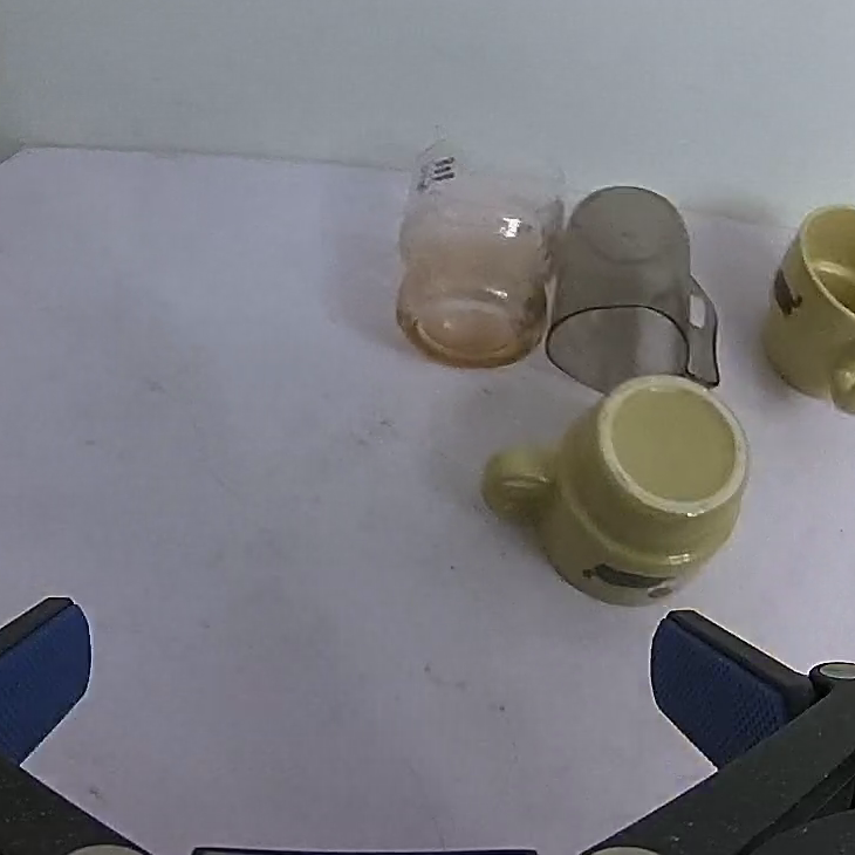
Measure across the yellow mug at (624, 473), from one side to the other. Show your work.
True size ≈ 8.0 cm
Opposite edges: (574, 423), (708, 557)
Size in pixels = √((708 - 574)² + (557 - 423)²) = 190 px
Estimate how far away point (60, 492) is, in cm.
41.6
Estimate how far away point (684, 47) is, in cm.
45.0
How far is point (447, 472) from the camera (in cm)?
42.6
